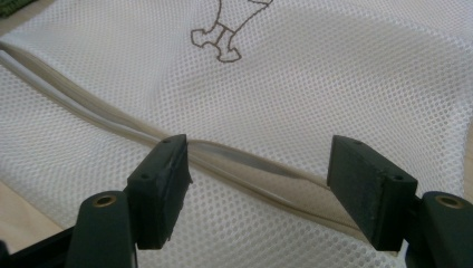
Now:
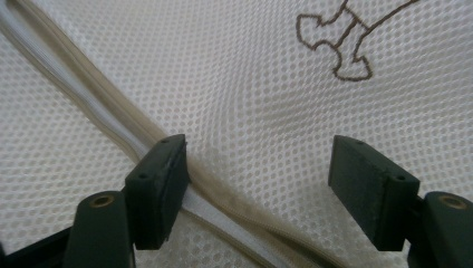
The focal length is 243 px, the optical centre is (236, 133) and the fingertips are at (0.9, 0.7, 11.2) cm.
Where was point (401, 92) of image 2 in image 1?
[260, 63]
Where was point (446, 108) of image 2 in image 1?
[288, 68]
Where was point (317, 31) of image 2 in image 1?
[202, 37]
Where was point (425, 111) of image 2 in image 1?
[277, 71]
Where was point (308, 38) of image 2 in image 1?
[198, 42]
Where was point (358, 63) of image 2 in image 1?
[231, 51]
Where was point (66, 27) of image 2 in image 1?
[47, 59]
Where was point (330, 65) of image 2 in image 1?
[214, 54]
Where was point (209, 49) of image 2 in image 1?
[144, 60]
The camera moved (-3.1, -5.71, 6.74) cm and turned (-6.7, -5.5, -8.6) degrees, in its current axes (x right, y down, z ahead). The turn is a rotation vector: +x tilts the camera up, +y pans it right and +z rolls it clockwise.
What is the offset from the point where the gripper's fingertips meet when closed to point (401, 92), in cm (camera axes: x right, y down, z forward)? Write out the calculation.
In image 1: (260, 63)
Lens distortion: small
With the camera's turn undone = (260, 63) rotated by (6.7, 5.5, 8.6) degrees = (298, 36)
Parallax in x = 298 - 401 = -103 px
Pixels from centre = 298 - 236 = 62 px
Depth = (focal length * move right - pixels from centre * move ahead) / parallax = (243 * (-3.1) - 62 * 6.74) / (-103) = (-753.3 - 417.88) / (-103) = -1171.18 / (-103) = 11.4 cm
Right of the camera = (x - centre x) * depth / focal length = (401 - 236) * 11.4 / 243 = 7.7 cm
Down from the camera = (y - centre y) * depth / focal length = (92 - 133) * 11.4 / 243 = -1.9 cm
Offset = (right, down, depth) - fingertips = (7.7, -1.9, 11.4) - (0.9, 0.7, 11.2) = (6.8, -2.6, 0.2) cm
Would closing now pinch that exact spot? no
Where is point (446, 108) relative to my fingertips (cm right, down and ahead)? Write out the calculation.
In image 1: (288, 68)
Lens distortion: small
With the camera's turn undone = (288, 68) rotated by (6.7, 5.5, 8.6) degrees = (328, 45)
Parallax in x = 328 - 446 = -118 px
Pixels from centre = 328 - 236 = 92 px
Depth = (focal length * move right - pixels from centre * move ahead) / parallax = (243 * (-3.1) - 92 * 6.74) / (-118) = (-753.3 - 620.08) / (-118) = -1373.38 / (-118) = 11.6 cm
Right of the camera: about 10.2 cm
Down from the camera: about -1.2 cm
Offset = (right, down, depth) - fingertips = (10.2, -1.2, 11.6) - (0.9, 0.7, 11.2) = (9.3, -1.9, 0.4) cm
Would closing now pinch that exact spot? no
